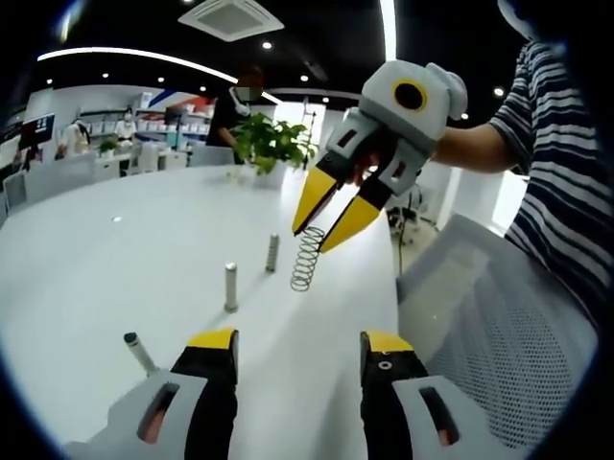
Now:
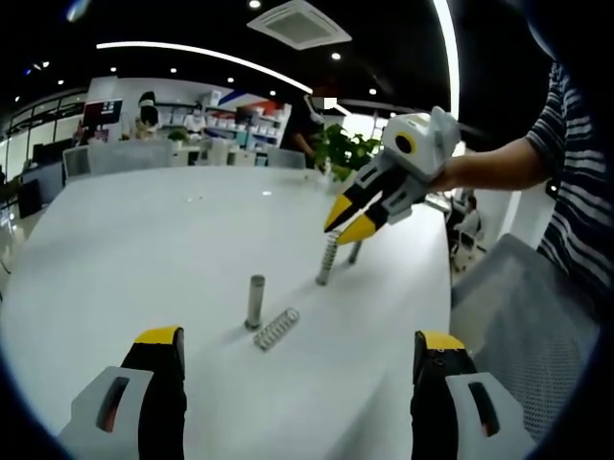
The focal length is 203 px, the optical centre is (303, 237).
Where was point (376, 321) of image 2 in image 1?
[303, 346]
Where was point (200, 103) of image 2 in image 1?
[130, 106]
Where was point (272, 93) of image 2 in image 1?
[203, 89]
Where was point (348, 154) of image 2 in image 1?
[273, 143]
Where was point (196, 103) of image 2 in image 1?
[126, 108]
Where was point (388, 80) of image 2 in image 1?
[320, 66]
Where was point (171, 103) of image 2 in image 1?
[102, 110]
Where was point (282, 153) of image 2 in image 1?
[210, 150]
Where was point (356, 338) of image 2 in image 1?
[278, 375]
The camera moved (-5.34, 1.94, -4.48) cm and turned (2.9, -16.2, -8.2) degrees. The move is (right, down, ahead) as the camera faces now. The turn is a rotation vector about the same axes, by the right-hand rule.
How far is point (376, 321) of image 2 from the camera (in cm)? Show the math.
Match in image 1: (303, 346)
Lens distortion: too large to triangulate
Depth by eye ≈ 21.4 cm
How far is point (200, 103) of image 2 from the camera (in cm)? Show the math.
Match in image 1: (130, 106)
Lens distortion: too large to triangulate
Depth by eye ≈ 334.6 cm
